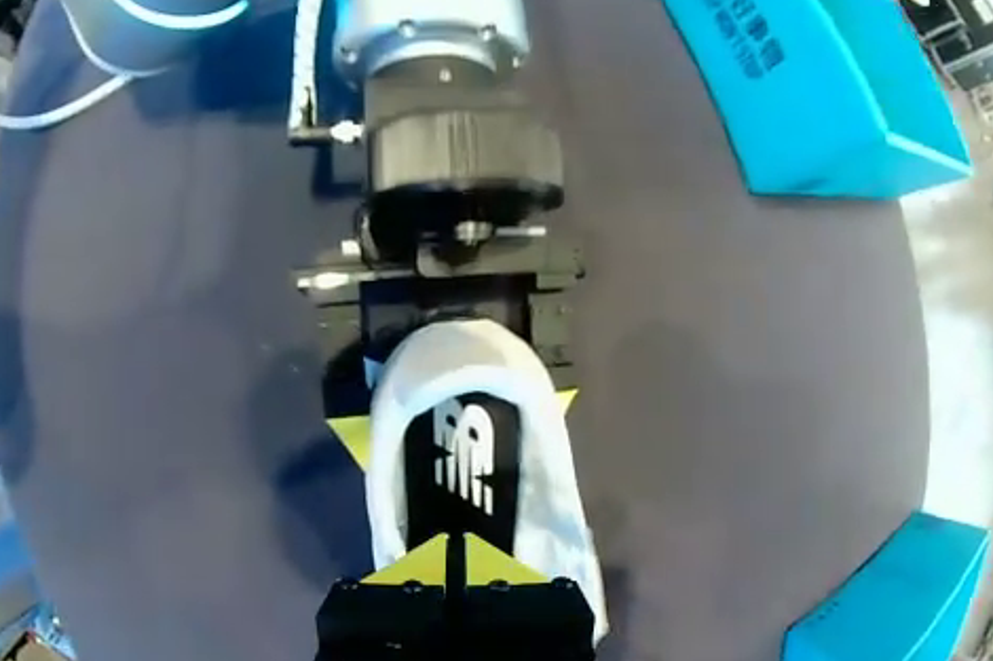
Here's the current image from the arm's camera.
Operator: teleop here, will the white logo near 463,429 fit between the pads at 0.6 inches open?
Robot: no
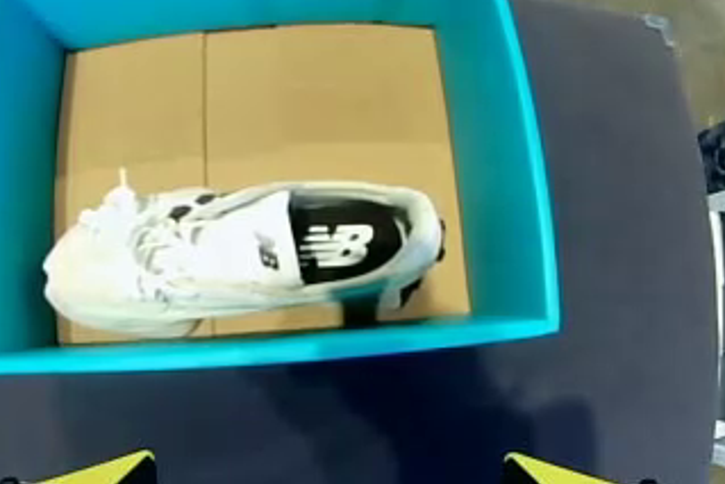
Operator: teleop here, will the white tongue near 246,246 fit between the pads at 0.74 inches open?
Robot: no
